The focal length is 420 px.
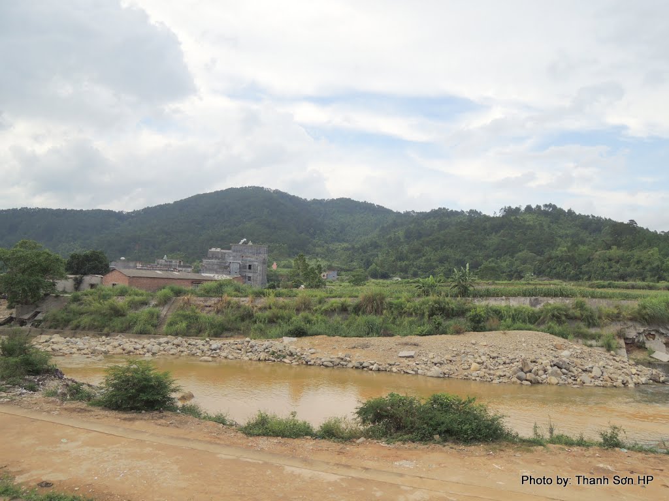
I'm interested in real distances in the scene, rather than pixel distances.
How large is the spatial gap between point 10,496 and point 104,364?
50.6 ft

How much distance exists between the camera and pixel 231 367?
19.6 m

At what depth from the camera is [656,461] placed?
7395 mm

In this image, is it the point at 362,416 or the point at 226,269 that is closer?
the point at 362,416

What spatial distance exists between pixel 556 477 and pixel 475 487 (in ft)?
4.89

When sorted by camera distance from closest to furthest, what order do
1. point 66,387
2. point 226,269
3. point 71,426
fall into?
point 71,426, point 66,387, point 226,269

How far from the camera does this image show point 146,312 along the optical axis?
2748cm

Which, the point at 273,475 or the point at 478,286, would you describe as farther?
the point at 478,286

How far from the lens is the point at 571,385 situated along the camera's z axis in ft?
55.3

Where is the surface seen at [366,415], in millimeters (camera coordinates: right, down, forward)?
(685, 3567, 9172)

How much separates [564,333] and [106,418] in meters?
21.4

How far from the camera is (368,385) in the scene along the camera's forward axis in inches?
648

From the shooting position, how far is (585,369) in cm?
1775

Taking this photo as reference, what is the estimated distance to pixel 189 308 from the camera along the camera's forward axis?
1117 inches

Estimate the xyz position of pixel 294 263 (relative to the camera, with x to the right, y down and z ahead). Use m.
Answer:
(-4.29, 1.36, 45.25)

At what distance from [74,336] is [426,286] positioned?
2275 cm

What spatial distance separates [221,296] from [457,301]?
16433 mm

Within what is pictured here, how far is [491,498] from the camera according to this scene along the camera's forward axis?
19.0ft

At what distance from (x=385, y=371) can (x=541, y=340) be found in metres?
7.75

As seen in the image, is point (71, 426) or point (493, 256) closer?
point (71, 426)

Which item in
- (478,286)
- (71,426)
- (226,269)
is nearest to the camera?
(71,426)

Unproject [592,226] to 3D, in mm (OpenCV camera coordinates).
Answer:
(41576, -3942, 68250)

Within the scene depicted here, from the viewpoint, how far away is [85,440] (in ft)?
25.6
